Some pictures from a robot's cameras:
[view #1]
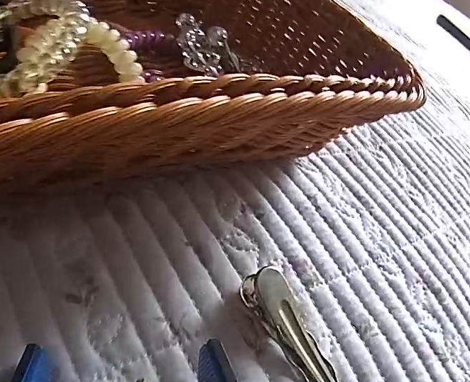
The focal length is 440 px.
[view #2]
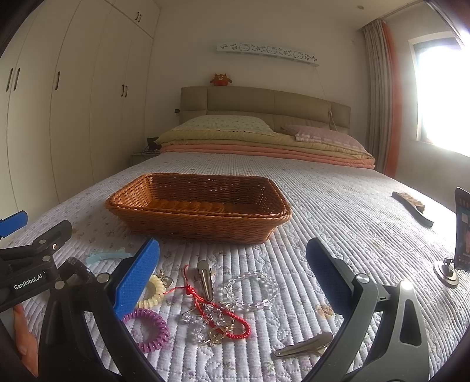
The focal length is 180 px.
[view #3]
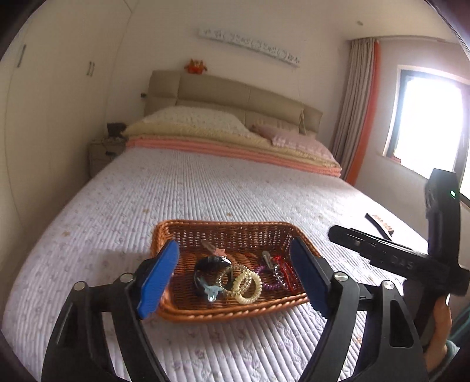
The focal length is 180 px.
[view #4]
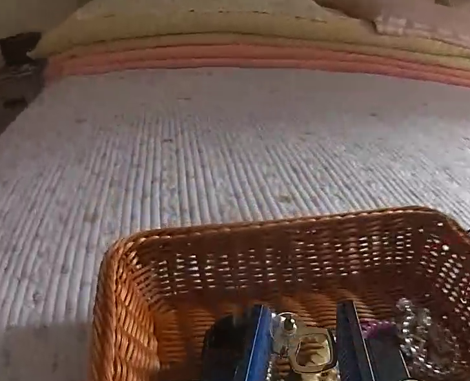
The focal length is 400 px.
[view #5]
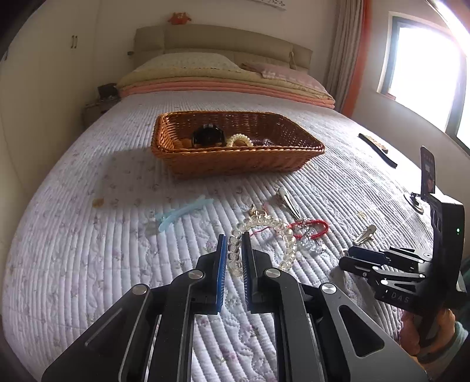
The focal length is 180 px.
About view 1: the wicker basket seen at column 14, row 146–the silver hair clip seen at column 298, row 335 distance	10.5 cm
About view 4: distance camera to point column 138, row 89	85.2 cm
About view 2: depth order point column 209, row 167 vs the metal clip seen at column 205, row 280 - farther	point column 209, row 167
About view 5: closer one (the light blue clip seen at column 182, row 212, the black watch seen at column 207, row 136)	the light blue clip
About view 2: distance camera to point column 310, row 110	163.6 cm
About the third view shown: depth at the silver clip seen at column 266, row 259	31.5 cm
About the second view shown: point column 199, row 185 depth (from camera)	38.8 cm
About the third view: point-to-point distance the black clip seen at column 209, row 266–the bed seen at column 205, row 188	40.6 cm
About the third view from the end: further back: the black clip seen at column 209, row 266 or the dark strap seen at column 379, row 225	the dark strap
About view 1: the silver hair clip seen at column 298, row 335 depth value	14.1 cm
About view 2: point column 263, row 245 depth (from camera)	27.4 cm
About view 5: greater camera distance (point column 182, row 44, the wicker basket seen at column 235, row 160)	point column 182, row 44
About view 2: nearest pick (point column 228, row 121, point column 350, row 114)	point column 228, row 121
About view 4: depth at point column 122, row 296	25.1 cm
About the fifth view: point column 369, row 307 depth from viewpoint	13.5 cm
